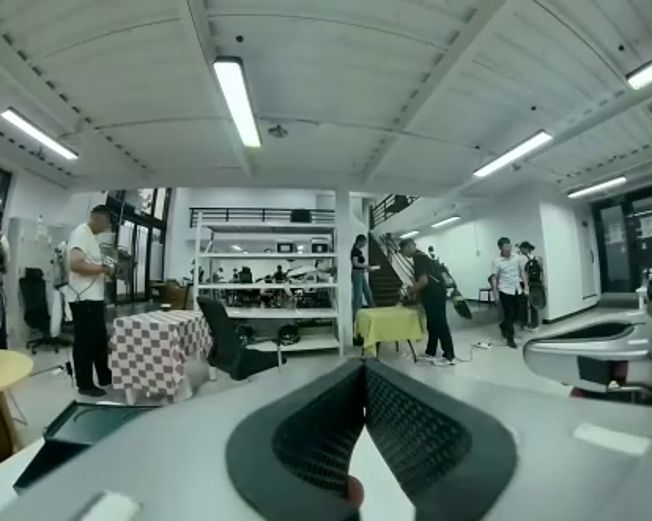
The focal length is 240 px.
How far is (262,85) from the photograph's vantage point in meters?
1.936

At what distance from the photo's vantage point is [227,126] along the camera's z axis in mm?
2280

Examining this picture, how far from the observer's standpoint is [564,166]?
2679 mm

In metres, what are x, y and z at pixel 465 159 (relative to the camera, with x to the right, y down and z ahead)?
(2.141, -1.585, 3.118)

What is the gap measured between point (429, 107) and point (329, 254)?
2.235 meters

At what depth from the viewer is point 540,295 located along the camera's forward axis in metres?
3.307

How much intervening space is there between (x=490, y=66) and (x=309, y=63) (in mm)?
1595

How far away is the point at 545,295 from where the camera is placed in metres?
3.352

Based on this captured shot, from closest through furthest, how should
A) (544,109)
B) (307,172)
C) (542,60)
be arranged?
(542,60) → (544,109) → (307,172)

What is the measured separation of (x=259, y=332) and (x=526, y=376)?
11.782 ft

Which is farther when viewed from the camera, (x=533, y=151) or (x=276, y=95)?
(x=533, y=151)

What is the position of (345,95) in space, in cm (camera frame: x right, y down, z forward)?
(14.9, -164.6, 206.3)

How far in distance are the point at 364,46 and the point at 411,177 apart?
9.261 ft

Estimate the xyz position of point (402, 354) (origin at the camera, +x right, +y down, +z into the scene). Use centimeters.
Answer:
(101.4, 131.6, 304.5)

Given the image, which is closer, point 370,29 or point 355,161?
point 370,29

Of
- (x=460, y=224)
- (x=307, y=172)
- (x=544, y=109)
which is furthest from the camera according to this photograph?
(x=460, y=224)

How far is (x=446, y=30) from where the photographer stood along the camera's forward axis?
1167 millimetres

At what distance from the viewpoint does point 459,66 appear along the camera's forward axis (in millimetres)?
1328

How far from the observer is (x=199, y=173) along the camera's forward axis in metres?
3.697

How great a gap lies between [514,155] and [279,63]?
8.868 feet

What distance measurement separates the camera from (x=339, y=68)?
1.719 meters

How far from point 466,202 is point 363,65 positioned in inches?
156.85

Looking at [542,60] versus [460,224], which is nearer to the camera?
[542,60]
